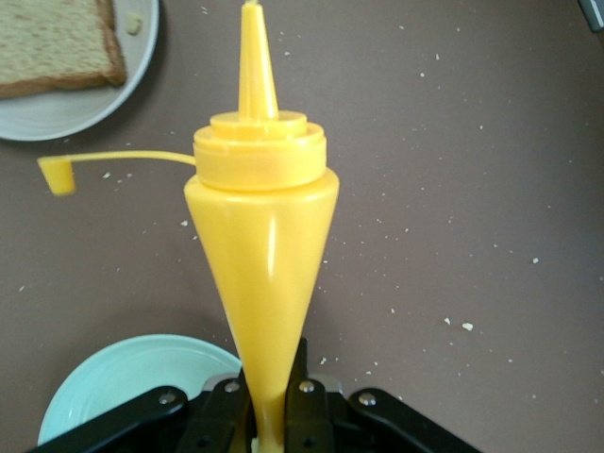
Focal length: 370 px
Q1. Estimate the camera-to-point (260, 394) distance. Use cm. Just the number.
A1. 11.6

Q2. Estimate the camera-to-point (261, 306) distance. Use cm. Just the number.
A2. 10.3

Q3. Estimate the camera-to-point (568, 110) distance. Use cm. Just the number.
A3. 29.5

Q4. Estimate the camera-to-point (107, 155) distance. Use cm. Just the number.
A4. 29.9

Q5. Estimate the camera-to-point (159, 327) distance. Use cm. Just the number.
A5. 30.0

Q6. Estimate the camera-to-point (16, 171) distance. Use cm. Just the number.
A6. 29.9

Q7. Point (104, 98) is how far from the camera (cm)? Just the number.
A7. 28.5

